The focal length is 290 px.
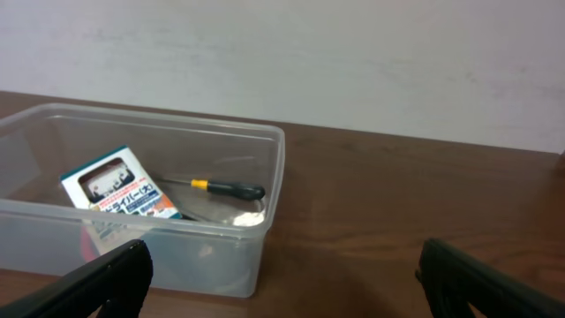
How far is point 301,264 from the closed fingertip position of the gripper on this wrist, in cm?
22.4

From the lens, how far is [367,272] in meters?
0.301

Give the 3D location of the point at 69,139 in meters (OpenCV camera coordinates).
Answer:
(-0.275, -0.024, 0.370)

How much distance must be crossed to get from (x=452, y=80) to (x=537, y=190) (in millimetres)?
234

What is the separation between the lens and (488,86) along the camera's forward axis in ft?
1.780

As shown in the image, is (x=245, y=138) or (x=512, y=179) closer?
(x=245, y=138)

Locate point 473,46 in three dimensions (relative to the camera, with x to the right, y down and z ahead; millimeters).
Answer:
(348, -200, 510)

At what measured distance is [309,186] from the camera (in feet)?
1.399

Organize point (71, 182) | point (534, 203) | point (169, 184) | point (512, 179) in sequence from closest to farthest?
point (71, 182) → point (169, 184) → point (534, 203) → point (512, 179)

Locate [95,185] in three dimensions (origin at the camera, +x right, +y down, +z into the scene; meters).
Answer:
(-0.198, 0.030, 0.305)

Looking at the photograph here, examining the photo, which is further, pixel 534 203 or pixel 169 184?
pixel 534 203

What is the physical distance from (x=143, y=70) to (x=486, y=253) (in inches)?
25.29

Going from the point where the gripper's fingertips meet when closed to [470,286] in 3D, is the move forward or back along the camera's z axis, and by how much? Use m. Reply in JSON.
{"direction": "back", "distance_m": 0.024}

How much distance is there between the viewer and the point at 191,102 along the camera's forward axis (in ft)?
1.979

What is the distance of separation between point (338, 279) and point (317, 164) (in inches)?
8.79

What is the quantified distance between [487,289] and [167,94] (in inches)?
24.61

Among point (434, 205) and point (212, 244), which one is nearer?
point (212, 244)

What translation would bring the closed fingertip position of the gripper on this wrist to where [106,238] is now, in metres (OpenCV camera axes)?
(-0.135, 0.028, 0.127)

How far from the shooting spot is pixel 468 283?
72mm

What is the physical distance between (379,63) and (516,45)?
0.236 m

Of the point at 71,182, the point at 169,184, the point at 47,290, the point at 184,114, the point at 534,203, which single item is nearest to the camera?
the point at 47,290

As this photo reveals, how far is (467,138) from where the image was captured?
599 millimetres

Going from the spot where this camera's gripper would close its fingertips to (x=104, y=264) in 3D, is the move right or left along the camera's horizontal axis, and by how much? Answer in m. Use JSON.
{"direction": "left", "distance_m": 0.045}

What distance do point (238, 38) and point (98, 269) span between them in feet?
1.704

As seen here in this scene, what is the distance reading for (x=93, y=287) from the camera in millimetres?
68

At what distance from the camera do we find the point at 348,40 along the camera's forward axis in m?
0.519

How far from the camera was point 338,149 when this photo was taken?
1.753 ft
